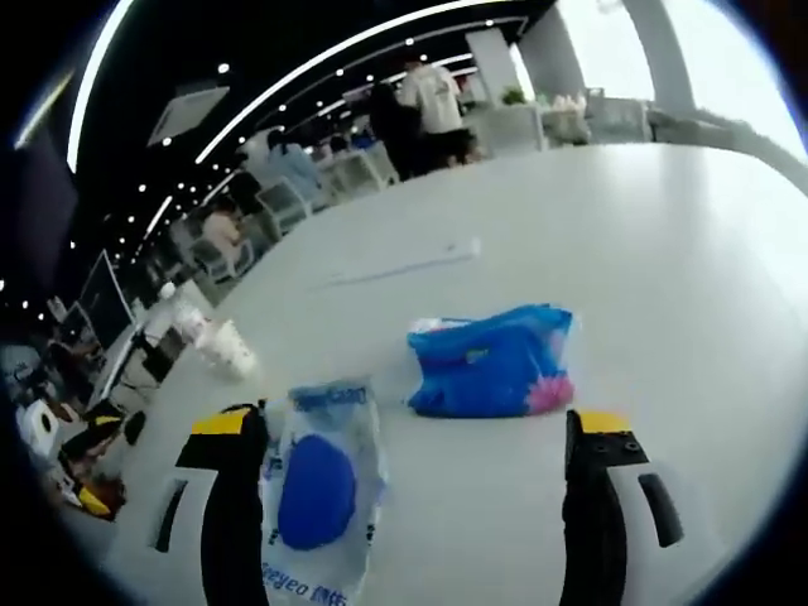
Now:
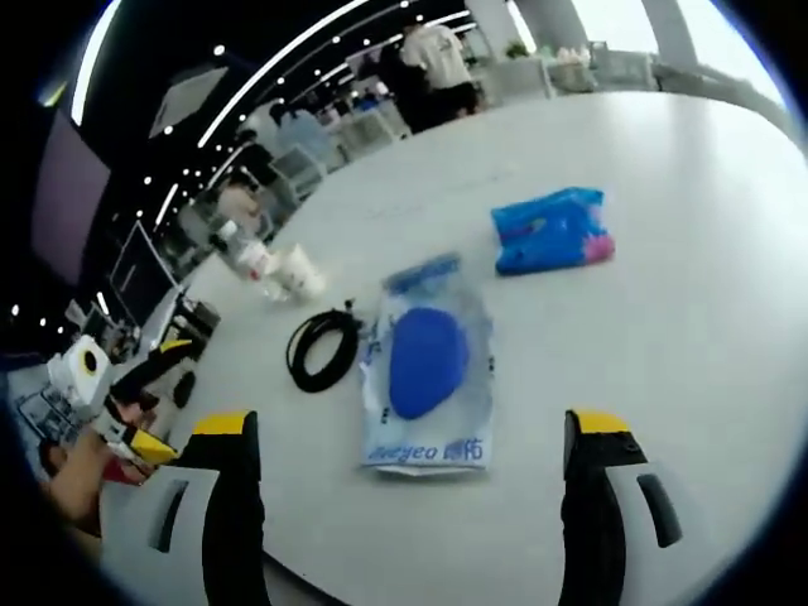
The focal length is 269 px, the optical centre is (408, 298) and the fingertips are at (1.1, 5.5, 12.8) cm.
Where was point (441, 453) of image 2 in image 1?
[309, 594]
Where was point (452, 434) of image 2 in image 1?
[322, 581]
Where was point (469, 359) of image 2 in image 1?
[353, 513]
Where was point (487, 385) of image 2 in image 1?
[363, 552]
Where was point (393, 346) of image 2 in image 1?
[288, 469]
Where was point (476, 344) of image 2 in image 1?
[363, 501]
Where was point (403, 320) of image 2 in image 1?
[302, 443]
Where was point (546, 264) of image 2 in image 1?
[474, 412]
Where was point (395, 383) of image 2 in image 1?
[284, 509]
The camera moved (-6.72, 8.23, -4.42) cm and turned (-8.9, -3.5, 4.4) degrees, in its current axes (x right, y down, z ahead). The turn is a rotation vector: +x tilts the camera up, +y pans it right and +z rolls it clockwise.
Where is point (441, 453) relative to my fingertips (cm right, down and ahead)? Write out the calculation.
Match in image 1: (309, 594)
Lens distortion: too large to triangulate
Depth by eye ~ 15.8 cm
Right of the camera ~ 2.2 cm
Down from the camera ~ 10.5 cm
From the fingertips = (right, down, depth) - fingertips = (2.2, 10.5, 15.8) - (1.1, 5.5, 12.8) = (1.1, 5.0, 3.0) cm
Between the fingers? no
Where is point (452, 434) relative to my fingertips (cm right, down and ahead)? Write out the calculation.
Match in image 1: (322, 581)
Lens distortion: too large to triangulate
Depth by eye ~ 17.1 cm
Right of the camera ~ 3.1 cm
Down from the camera ~ 9.7 cm
From the fingertips = (right, down, depth) - fingertips = (3.1, 9.7, 17.1) - (1.1, 5.5, 12.8) = (2.0, 4.2, 4.3) cm
Between the fingers? no
